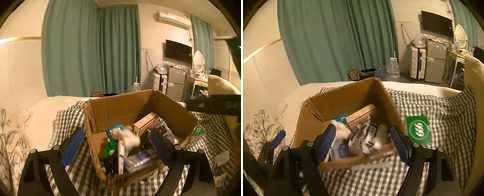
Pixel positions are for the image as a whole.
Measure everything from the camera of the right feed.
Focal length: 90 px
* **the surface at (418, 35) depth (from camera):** 120 cm
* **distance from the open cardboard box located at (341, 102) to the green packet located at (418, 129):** 26 cm
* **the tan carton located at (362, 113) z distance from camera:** 28 cm
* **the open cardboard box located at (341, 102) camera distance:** 32 cm
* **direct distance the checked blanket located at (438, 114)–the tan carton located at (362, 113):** 30 cm
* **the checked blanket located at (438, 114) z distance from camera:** 27 cm
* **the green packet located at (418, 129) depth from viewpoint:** 21 cm
